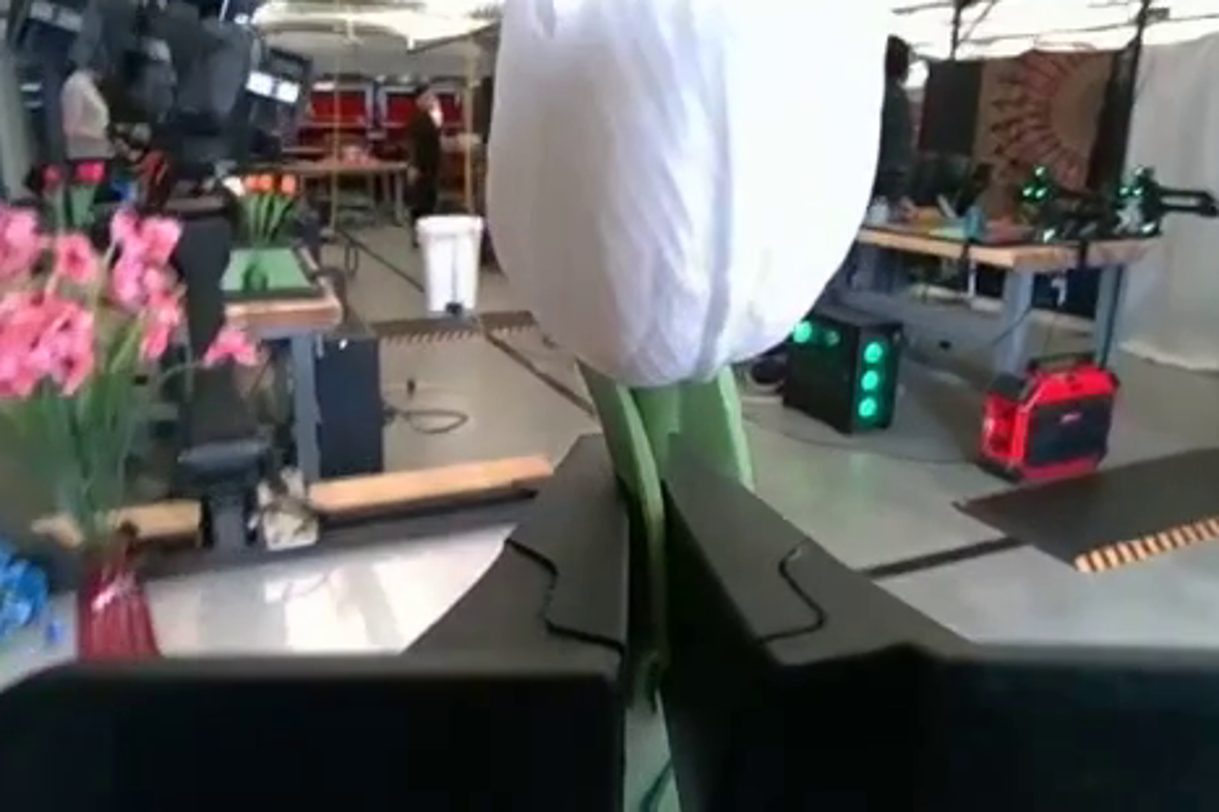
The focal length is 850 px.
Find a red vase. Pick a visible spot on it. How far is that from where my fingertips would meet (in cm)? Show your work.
Where the fingertips would meet: pixel (612, 483), depth: about 10.9 cm
Red vase: pixel (118, 627), depth: about 70.5 cm
Ahead = object depth - fingertip depth = 70.5 - 10.9 = 59.6 cm
Right of the fingertips: about -35.6 cm
Down from the fingertips: about 22.4 cm
Distance = sqrt(ahead^2 + right^2 + down^2) = sqrt(59.6^2 + (-35.6)^2 + 22.4^2) = 72.9 cm
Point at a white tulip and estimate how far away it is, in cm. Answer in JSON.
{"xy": [685, 110], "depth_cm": 8.1}
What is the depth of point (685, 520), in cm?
7.9
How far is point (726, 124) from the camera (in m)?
0.082
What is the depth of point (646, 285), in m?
0.086
